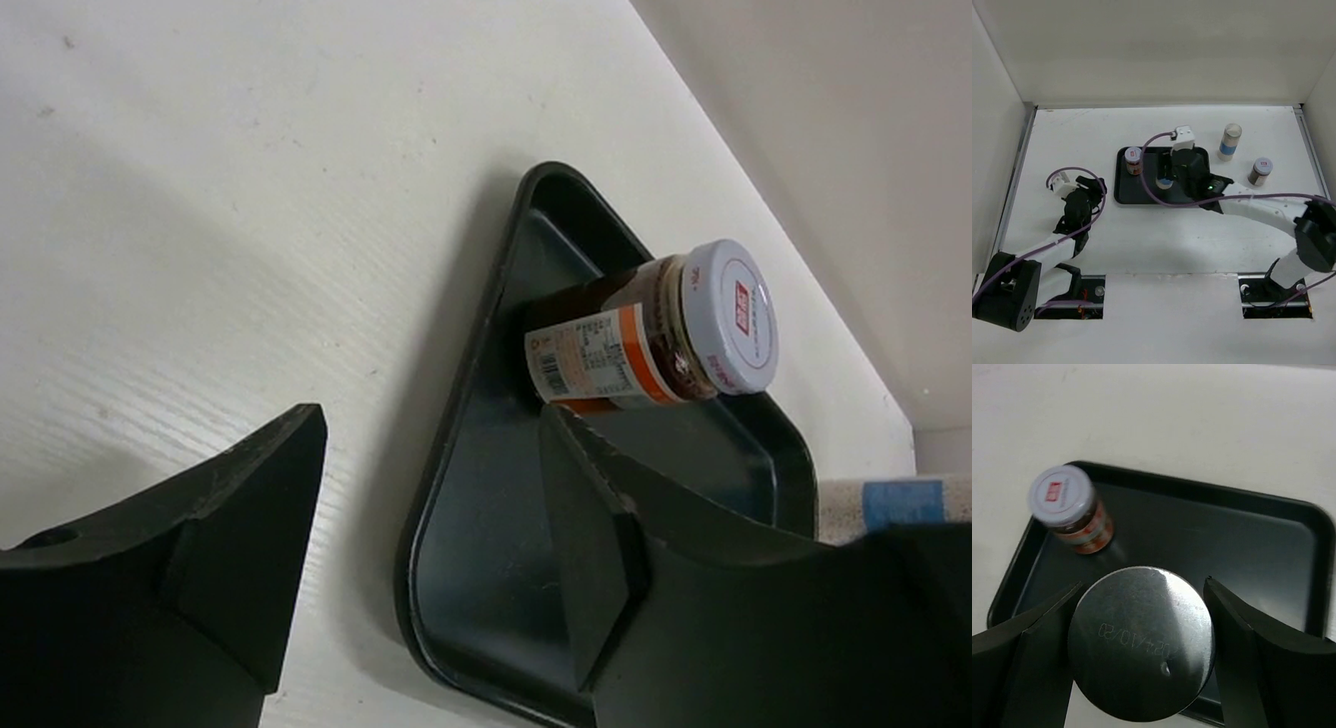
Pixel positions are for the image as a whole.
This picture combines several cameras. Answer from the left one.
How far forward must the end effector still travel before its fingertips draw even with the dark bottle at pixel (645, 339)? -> 8.0 cm.
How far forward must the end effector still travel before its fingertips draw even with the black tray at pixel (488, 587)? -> 0.8 cm.
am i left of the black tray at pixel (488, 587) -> Yes.
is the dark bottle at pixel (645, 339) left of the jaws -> No.
